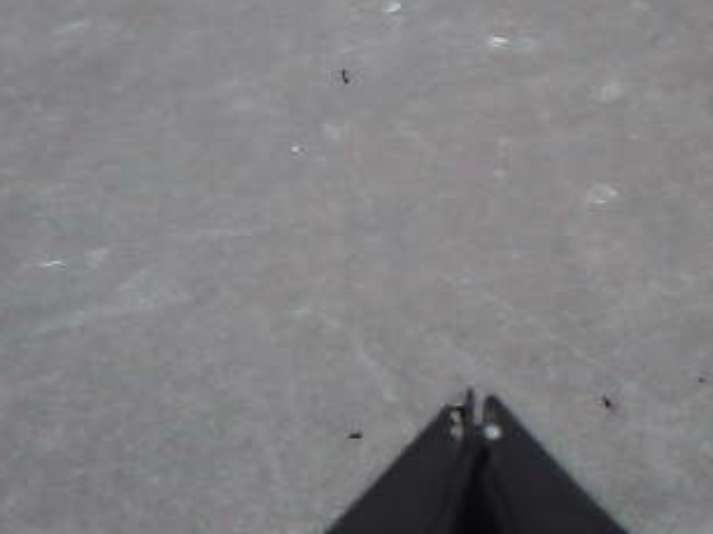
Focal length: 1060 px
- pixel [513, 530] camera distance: 3.8 inches.
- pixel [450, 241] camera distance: 15.0 inches.
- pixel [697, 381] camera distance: 11.8 inches.
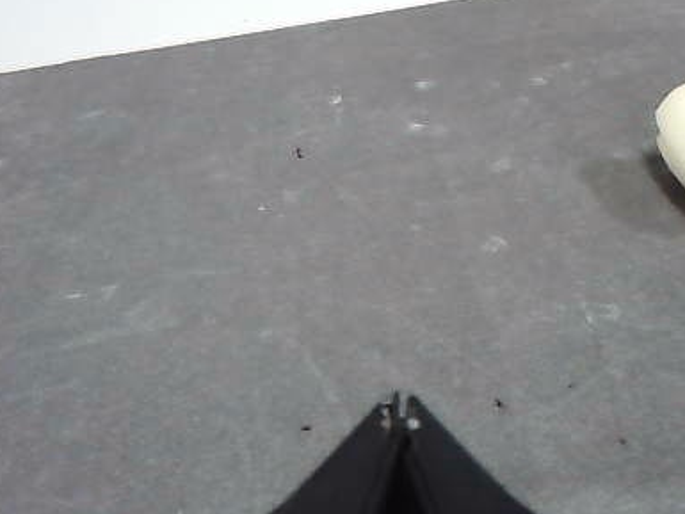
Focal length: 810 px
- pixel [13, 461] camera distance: 12.6 inches.
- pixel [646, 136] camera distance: 18.2 inches.
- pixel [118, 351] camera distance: 14.5 inches.
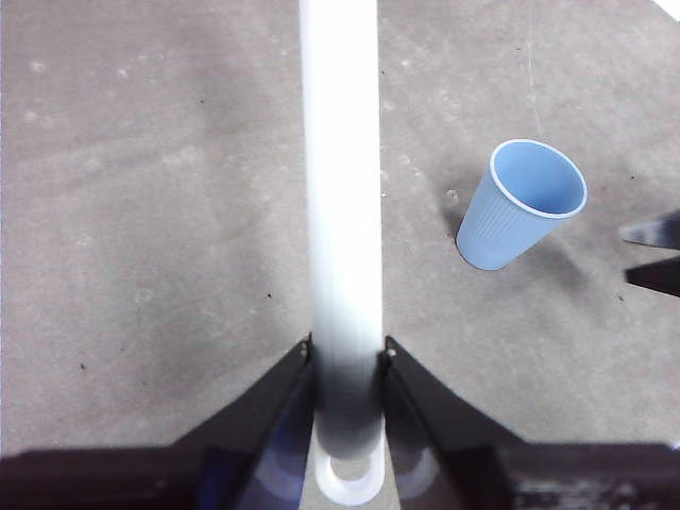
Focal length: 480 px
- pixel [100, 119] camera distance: 18.9 inches.
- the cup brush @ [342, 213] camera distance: 4.3 inches.
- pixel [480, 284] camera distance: 18.3 inches.
